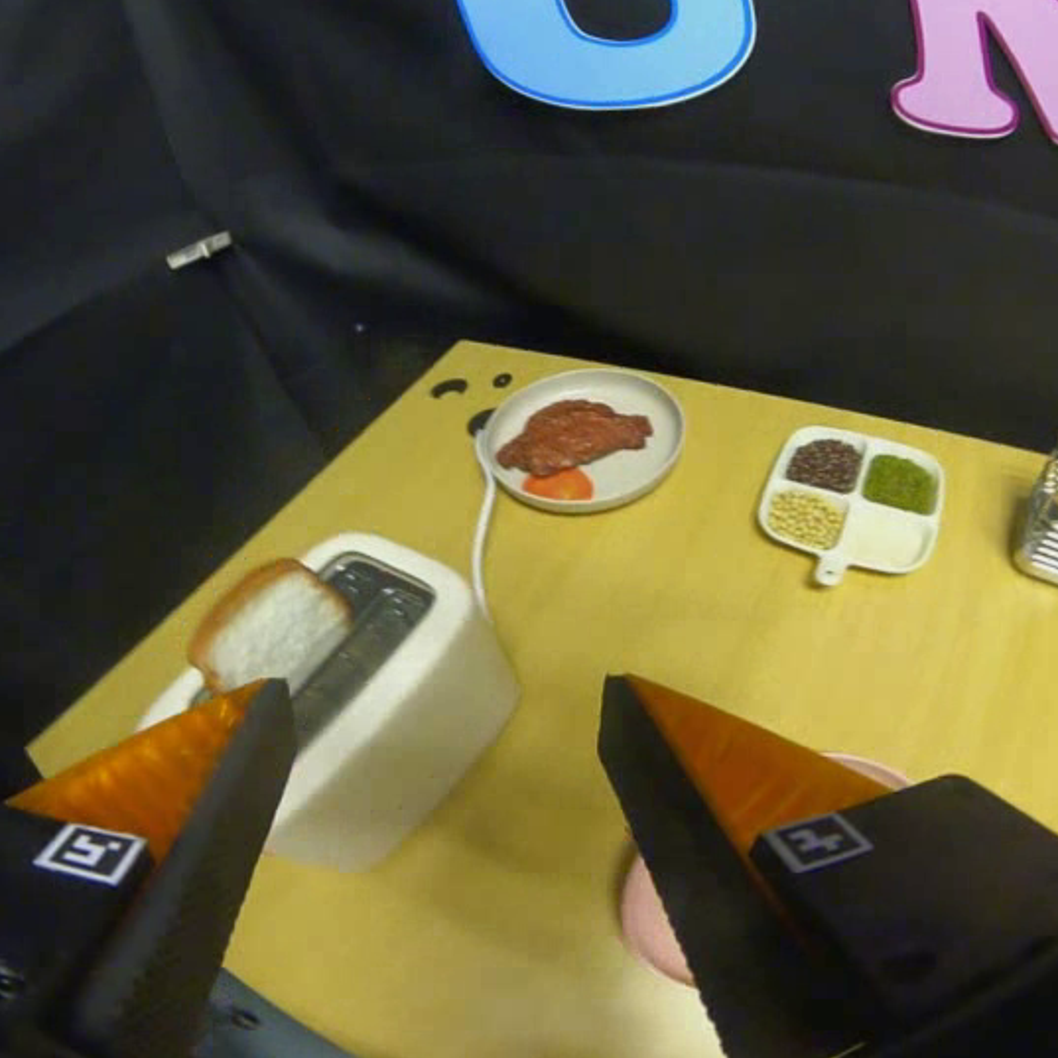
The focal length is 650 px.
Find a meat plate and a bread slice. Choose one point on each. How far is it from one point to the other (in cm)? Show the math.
Meat plate: at (631, 393), depth ~ 68.2 cm
Bread slice: at (280, 619), depth ~ 30.7 cm
Difference across the image ~ 32.5 cm
Depth difference = 68.2 - 30.7 = 37.5 cm
Distance = sqrt(difference across the image**2 + depth difference**2) = sqrt(32.5**2 + 37.5**2) = 49.6 cm
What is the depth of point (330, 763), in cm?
26.5
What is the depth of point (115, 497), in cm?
84.1
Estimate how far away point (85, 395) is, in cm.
78.0
